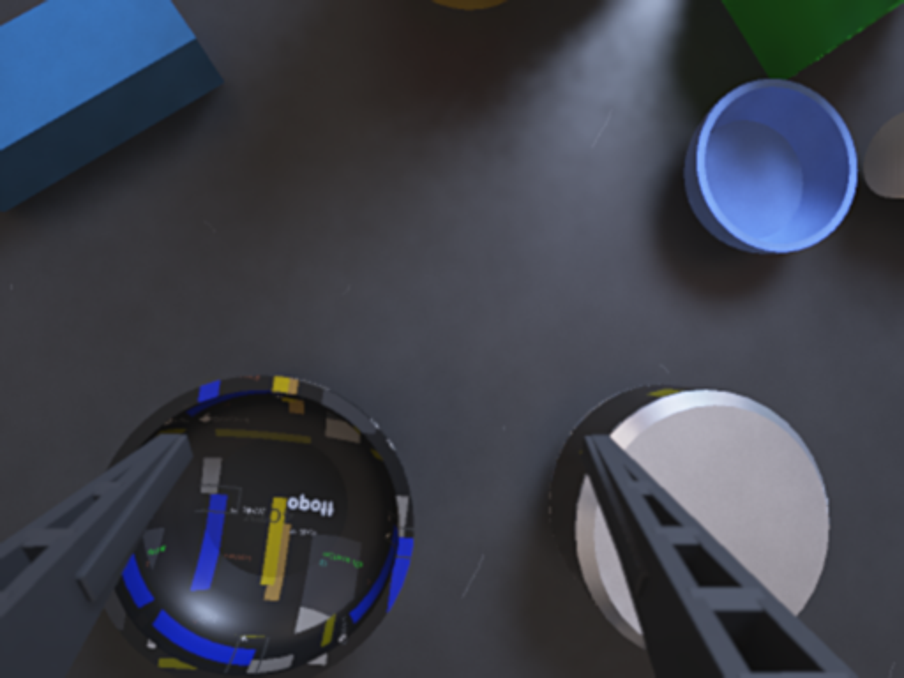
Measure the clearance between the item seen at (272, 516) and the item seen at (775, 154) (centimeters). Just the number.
13.4
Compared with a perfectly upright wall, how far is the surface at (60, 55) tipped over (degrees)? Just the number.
90
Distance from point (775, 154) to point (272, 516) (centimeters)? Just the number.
22.9
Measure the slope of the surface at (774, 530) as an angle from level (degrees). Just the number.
0
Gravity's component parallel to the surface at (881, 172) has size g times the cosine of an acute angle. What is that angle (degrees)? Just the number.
0
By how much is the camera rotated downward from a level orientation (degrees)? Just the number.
84
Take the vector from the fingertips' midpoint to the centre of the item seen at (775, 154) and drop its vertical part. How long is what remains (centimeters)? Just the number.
16.0
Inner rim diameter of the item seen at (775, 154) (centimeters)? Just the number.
5.6
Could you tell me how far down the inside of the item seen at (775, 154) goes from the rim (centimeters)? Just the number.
1.5
